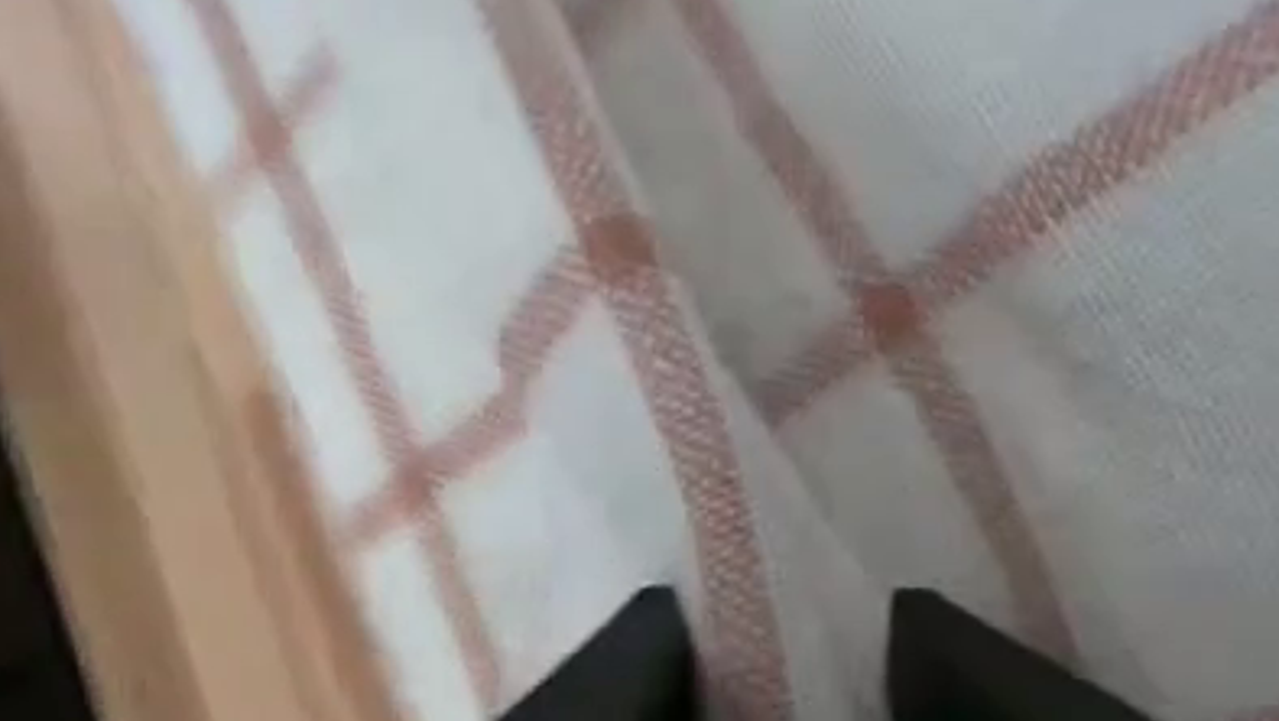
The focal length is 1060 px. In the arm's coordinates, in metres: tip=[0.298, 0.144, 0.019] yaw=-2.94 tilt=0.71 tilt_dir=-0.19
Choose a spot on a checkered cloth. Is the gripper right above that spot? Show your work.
Checkered cloth: pixel (1079, 245)
Spot straight below the gripper: (808, 641)
Error right in the picture ≈ 0.018 m
Error up in the picture ≈ 0.041 m
Picture right, in the arm's axes = (cos(yaw), sin(yaw)) = (cos(-2.94), sin(-2.94)) = (-0.980, -0.200)
Picture up, in the arm's axes = (-sin(yaw), cos(yaw)) = (0.200, -0.980)
Move = error right * picture right + error up * picture up = 0.018 * (-0.980, -0.200) + 0.041 * (0.200, -0.980) = (-0.009, -0.044) m
Target = tip + move = (0.298, 0.144) + (-0.009, -0.044) = (0.289, 0.100) m
Distance to move = sqrt((-0.009)^2 + (-0.044)^2) = 0.045 m
Lined up (within 0.02 m)? 0.045 >= 0.02, so no
